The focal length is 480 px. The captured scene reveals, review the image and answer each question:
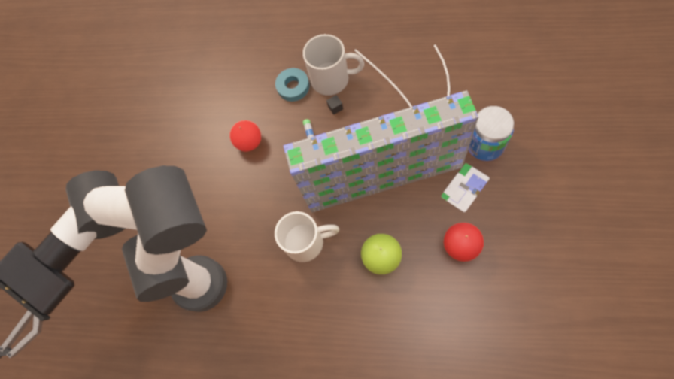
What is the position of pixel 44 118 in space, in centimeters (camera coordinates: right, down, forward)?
(-66.6, -16.2, 109.5)

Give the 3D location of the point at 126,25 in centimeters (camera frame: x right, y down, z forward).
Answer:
(-50.7, -39.4, 116.1)

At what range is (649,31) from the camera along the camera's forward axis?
997 millimetres

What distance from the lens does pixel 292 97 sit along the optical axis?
1021 millimetres

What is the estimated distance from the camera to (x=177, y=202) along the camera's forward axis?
22.64 inches

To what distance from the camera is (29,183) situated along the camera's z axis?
1.040 m

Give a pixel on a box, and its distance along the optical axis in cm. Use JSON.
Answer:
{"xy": [383, 152], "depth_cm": 77.4}

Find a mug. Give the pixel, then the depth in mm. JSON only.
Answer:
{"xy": [302, 235], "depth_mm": 927}

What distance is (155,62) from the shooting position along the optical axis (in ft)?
3.653

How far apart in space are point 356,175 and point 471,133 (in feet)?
0.668

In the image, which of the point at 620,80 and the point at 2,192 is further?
the point at 2,192

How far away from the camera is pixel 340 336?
0.859 meters

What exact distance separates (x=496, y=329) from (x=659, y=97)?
56.5 centimetres

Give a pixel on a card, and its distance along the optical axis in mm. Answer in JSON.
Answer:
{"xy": [465, 187], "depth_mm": 926}

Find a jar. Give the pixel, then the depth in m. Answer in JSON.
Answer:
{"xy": [491, 133], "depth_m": 0.857}

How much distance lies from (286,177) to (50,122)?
570mm

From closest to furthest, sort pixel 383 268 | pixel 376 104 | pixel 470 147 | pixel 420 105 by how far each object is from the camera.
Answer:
pixel 420 105
pixel 383 268
pixel 470 147
pixel 376 104

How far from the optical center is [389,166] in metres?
0.836

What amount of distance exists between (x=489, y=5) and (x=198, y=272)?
0.829 meters

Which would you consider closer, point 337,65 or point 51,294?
point 51,294

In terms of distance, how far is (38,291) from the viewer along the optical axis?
741mm
